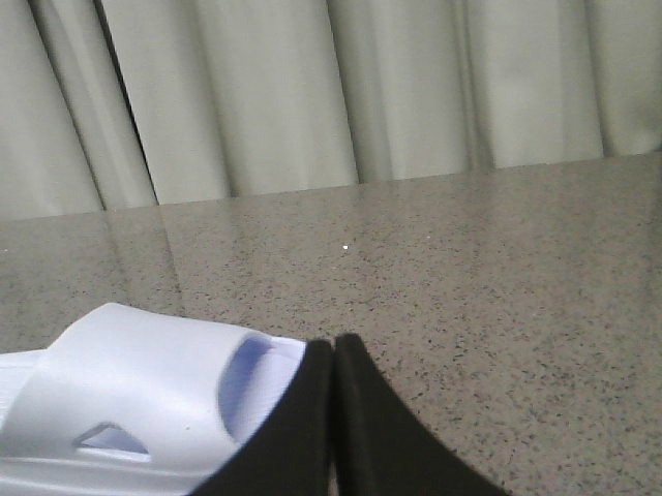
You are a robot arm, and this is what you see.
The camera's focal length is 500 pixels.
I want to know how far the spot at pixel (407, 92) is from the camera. 59.7 cm.
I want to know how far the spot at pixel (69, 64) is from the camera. 61.9 cm.
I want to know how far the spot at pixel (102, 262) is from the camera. 48.9 cm.
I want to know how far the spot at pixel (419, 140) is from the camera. 61.6 cm.
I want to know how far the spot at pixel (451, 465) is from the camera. 6.7 cm.
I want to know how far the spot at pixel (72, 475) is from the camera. 20.9 cm.
